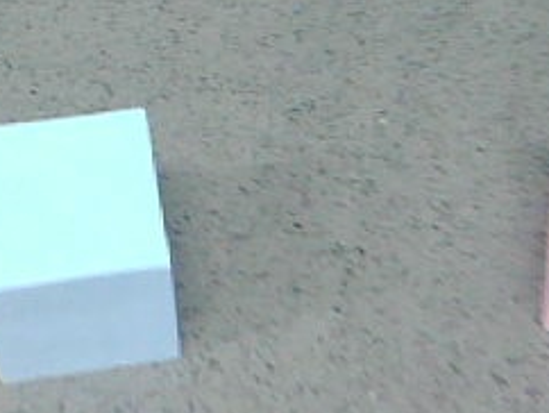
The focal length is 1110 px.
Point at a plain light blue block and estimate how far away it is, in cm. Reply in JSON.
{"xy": [62, 218], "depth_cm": 32.9}
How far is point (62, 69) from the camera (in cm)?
43.8
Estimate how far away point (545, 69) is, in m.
0.435
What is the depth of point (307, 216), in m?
0.401
